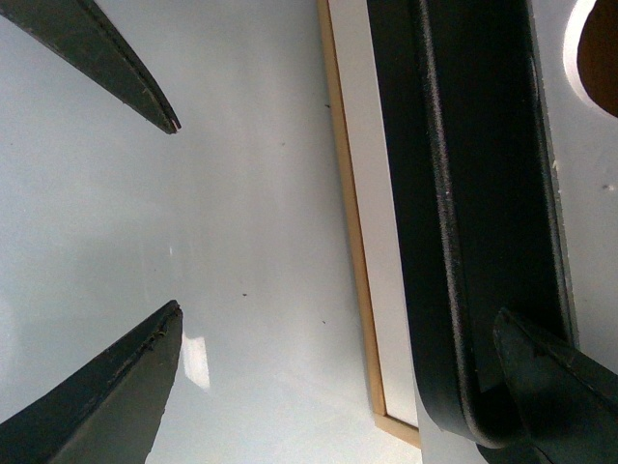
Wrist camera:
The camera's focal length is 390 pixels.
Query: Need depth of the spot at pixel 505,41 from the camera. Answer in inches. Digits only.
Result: 3.5
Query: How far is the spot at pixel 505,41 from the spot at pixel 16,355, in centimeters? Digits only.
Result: 21.5
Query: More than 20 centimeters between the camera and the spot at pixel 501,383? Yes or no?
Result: No.
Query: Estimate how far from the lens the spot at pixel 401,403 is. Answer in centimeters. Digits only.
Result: 25.3
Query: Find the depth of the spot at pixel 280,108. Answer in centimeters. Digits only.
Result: 25.7
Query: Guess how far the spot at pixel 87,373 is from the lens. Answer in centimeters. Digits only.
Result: 7.2
